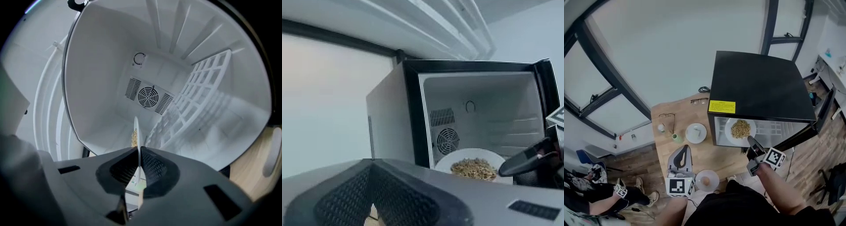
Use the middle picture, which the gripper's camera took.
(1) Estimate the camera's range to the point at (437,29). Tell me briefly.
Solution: Looks like 159.0cm.
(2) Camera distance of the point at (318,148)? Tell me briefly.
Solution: Roughly 75.5cm.
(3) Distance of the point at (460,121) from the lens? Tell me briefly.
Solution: 53.5cm.
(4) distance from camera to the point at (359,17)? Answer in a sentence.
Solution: The camera is 79.1cm from the point at (359,17).
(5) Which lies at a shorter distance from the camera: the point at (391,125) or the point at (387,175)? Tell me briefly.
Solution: The point at (387,175), I think.
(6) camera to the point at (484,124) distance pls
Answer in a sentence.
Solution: That's 57.4cm.
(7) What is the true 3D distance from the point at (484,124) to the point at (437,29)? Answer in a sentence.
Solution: The distance is about 138.4cm.
